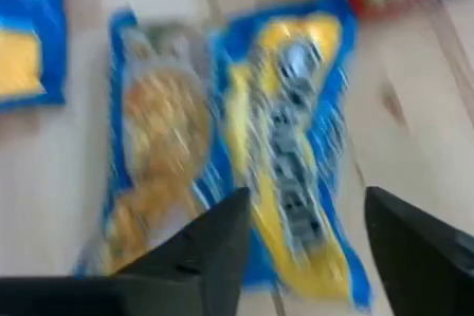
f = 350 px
Input: Sideways, where's the crinkly blue-and-yellow packet at (x=6, y=25) compared to the fingertips?
[A] 14.1 centimetres left [B] 14.1 centimetres right
Output: A
Input: I'm the arm. In my wrist camera, how far is the crinkly blue-and-yellow packet at (x=6, y=25) above or below where I'm pointing?
[A] 5.3 centimetres up [B] 5.3 centimetres down
Output: A
Input: How far past the fingertips, in the pointing direction, is the crinkly blue-and-yellow packet at (x=6, y=25)?
[A] 11.6 centimetres [B] 7.4 centimetres [C] 18.0 centimetres
Output: B
